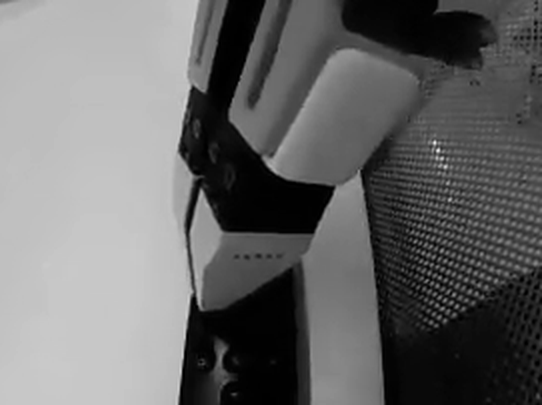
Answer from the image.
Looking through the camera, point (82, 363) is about 14 centimeters away.
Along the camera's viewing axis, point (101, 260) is 17 centimeters out.
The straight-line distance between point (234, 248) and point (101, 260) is 9 centimeters.
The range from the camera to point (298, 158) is 8 centimeters.
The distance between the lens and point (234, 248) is 11 centimeters.
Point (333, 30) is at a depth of 7 centimeters.
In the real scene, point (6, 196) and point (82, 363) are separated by 11 centimeters, point to point.
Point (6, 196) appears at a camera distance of 19 centimeters.
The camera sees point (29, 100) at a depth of 26 centimeters.
